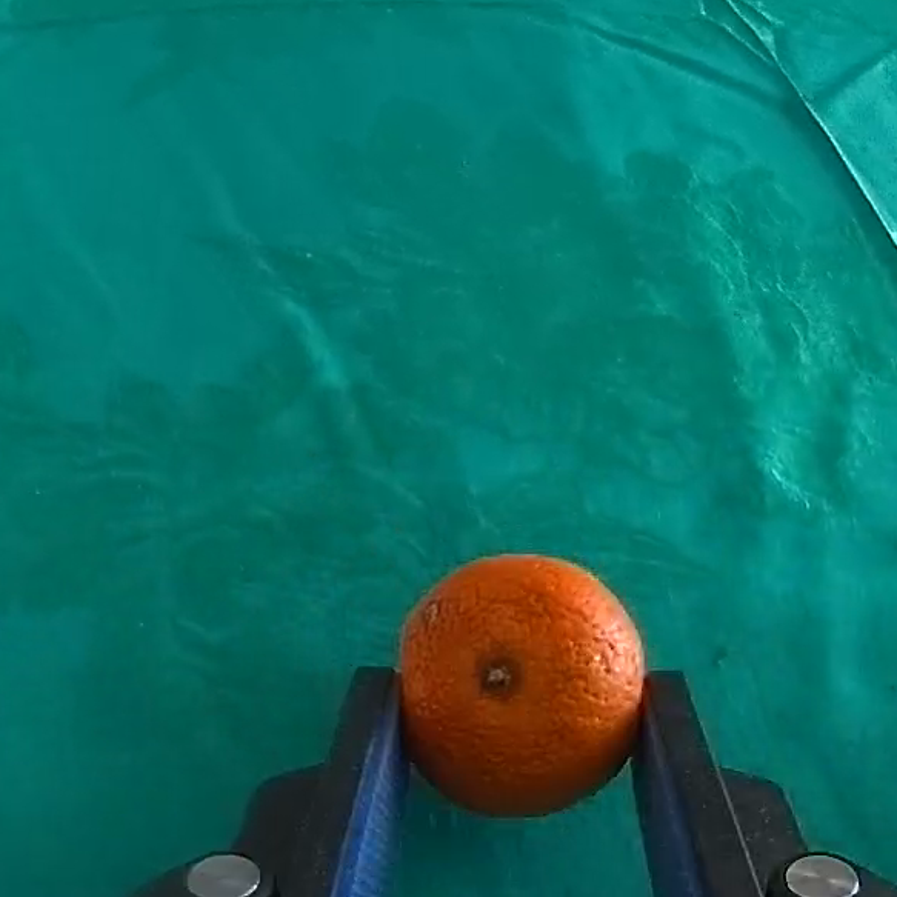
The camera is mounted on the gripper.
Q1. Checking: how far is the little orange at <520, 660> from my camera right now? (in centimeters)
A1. 10.6

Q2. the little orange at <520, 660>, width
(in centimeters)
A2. 2.8

